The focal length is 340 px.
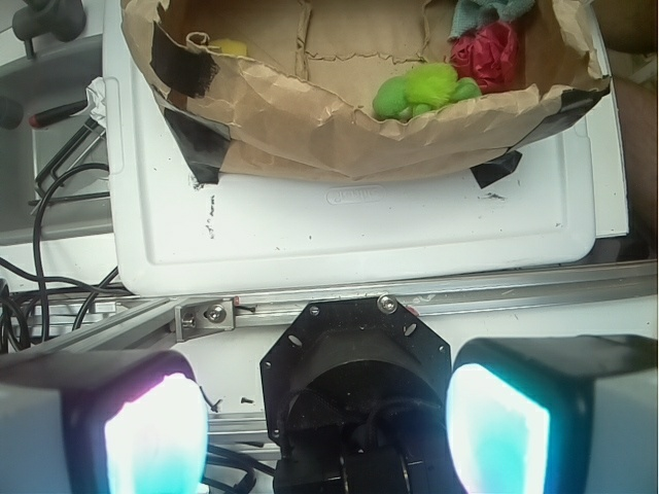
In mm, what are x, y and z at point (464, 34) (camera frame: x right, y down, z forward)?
(127, -181, 270)

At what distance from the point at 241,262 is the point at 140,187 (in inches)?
4.36

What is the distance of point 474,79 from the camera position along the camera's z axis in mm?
258

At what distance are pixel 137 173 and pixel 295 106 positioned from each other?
0.645 ft

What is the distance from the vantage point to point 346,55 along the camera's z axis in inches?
11.39

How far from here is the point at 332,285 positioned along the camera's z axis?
0.950 ft

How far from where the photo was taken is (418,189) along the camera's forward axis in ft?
0.953

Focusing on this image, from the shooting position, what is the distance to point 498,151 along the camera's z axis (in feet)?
0.629

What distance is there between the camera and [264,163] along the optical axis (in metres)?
0.236

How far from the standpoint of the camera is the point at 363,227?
0.952 feet

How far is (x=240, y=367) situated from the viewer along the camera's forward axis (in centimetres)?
29.7

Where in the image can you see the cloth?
[475, 13]

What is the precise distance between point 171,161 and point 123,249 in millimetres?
88

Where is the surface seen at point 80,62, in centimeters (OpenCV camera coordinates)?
(-22.2, -18.1, 30.2)

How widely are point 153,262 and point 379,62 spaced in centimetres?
26.3
